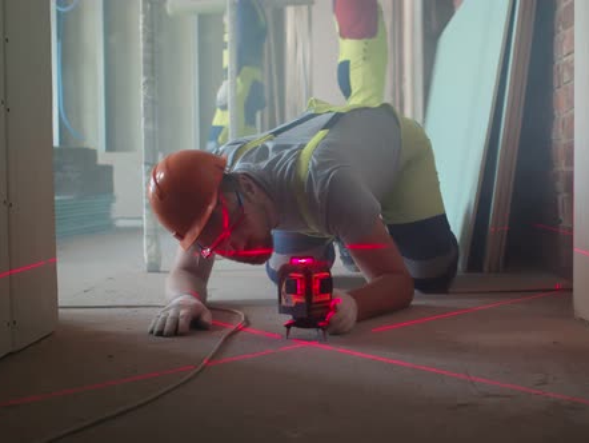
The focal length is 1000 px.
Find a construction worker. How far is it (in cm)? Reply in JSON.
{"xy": [308, 210], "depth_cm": 278.6}
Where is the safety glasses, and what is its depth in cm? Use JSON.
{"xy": [224, 227], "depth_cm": 257.8}
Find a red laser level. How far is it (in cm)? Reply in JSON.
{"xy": [305, 294], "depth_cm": 249.9}
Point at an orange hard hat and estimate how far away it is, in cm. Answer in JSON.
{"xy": [185, 191], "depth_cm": 253.9}
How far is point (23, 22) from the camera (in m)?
2.536
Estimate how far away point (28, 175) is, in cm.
256.6
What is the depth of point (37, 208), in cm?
261.5
